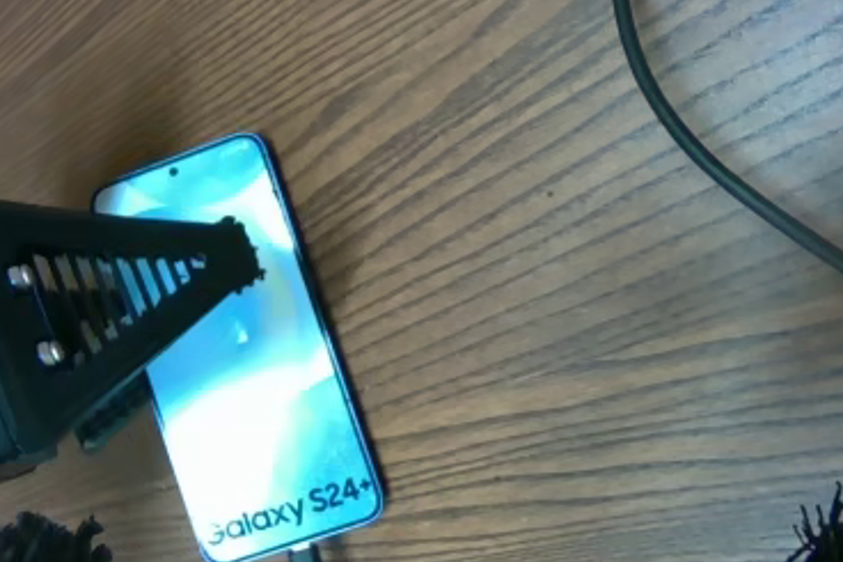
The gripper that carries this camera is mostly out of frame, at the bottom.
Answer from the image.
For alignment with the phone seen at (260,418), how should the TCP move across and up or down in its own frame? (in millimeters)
75 millimeters to the left, 97 millimeters down
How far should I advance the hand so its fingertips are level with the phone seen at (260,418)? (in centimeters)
~17.0 centimeters
